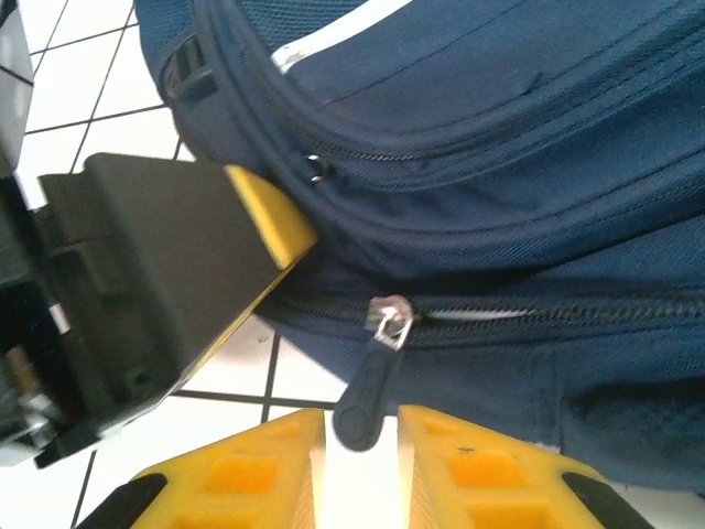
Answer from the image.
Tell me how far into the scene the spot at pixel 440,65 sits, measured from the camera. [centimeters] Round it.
11 centimeters

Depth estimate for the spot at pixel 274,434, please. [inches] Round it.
3 inches

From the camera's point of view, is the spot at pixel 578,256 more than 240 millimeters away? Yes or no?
No

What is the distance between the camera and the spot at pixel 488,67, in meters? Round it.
0.11 meters

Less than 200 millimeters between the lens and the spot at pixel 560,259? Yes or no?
Yes

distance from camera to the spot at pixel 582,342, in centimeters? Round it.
10 centimeters

